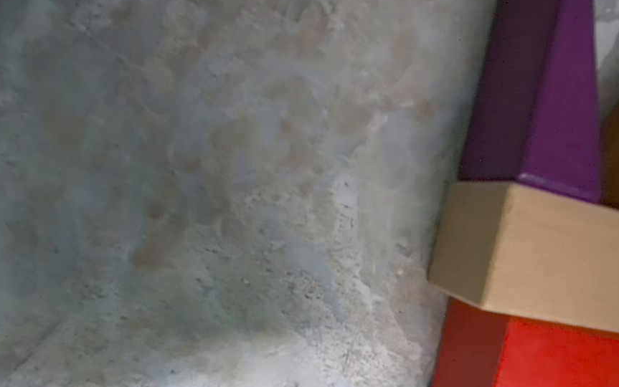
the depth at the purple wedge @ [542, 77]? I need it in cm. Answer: About 11.7 cm
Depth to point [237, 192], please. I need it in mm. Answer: About 128 mm
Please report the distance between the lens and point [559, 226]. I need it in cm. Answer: About 11.7 cm
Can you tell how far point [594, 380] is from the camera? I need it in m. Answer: About 0.122 m
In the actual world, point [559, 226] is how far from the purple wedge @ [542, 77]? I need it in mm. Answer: About 33 mm
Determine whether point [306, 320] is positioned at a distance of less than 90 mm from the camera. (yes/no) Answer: No
